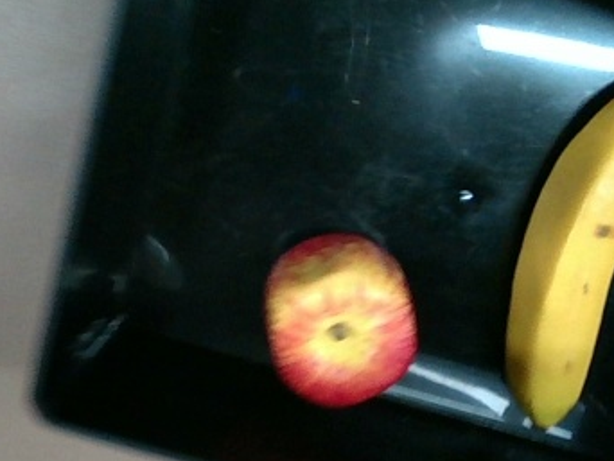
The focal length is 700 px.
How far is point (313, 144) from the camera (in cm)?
33.2
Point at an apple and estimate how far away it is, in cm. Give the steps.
Position in the image: (340, 304)
Edges: (322, 235), (356, 402)
Size in the image = √((356 - 322)² + (402 - 235)²) = 170 px
Physical size ≈ 7.6 cm
Distance from the camera = focal length × physical size / size in the image = 700 × 7.6 / 170 = 31.3 cm
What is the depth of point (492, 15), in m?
0.31
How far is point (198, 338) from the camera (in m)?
0.36
